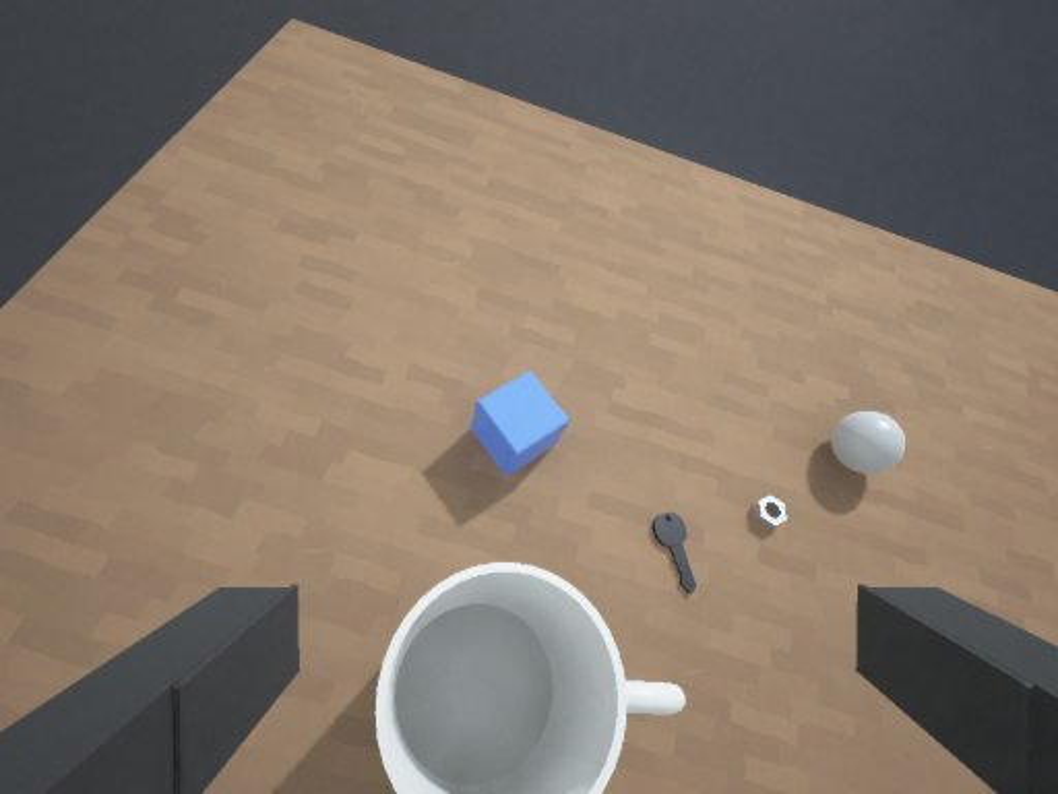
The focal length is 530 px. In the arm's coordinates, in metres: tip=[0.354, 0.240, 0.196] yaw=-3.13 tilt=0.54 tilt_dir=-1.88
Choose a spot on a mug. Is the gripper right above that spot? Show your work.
Mug: pixel (507, 689)
Spot straight below the gripper: (479, 657)
Error right in the image ≈ 0.014 m
Error up in the image ≈ -0.013 m
Image right, in the arm's axes = (cos(yaw), sin(yaw)) = (cos(-3.13), sin(-3.13)) = (-1.000, -0.012)
Image up, in the arm's axes = (-sin(yaw), cos(yaw)) = (0.012, -1.000)
Move = error right × image right + error up × image up = 0.014 × (-1.000, -0.012) + (-0.013) × (0.012, -1.000) = (-0.014, 0.013) m
New position = tip + move = (0.354, 0.240) + (-0.014, 0.013) = (0.340, 0.253) m
Distance to move = √((-0.014)² + 0.013²) = 0.019 m
Lined up (within 0.02 m)? 0.019 < 0.02, so yes
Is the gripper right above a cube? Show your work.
Cube: pixel (517, 422)
Spot straight below the gripper: (479, 657)
Error right in the image ≈ 0.011 m
Error up in the image ≈ 0.110 m
Image right, in the arm's axes = (cos(yaw), sin(yaw)) = (cos(-3.13), sin(-3.13)) = (-1.000, -0.012)
Image up, in the arm's axes = (-sin(yaw), cos(yaw)) = (0.012, -1.000)
Move = error right × image right + error up × image up = 0.011 × (-1.000, -0.012) + 0.110 × (0.012, -1.000) = (-0.010, -0.110) m
New position = tip + move = (0.354, 0.240) + (-0.010, -0.110) = (0.344, 0.130) m
Distance to move = √((-0.010)² + (-0.110)²) = 0.110 m
Lined up (within 0.02 m)? 0.110 ≥ 0.02, so no
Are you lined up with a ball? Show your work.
Ball: pixel (868, 441)
Spot straight below the gripper: (479, 657)
Error right in the image ≈ 0.228 m
Error up in the image ≈ 0.118 m
Image right, in the arm's axes = (cos(yaw), sin(yaw)) = (cos(-3.13), sin(-3.13)) = (-1.000, -0.012)
Image up, in the arm's axes = (-sin(yaw), cos(yaw)) = (0.012, -1.000)
Move = error right × image right + error up × image up = 0.228 × (-1.000, -0.012) + 0.118 × (0.012, -1.000) = (-0.227, -0.121) m
New position = tip + move = (0.354, 0.240) + (-0.227, -0.121) = (0.127, 0.119) m
Distance to move = √((-0.227)² + (-0.121)²) = 0.257 m
Lined up (within 0.02 m)? 0.257 ≥ 0.02, so no
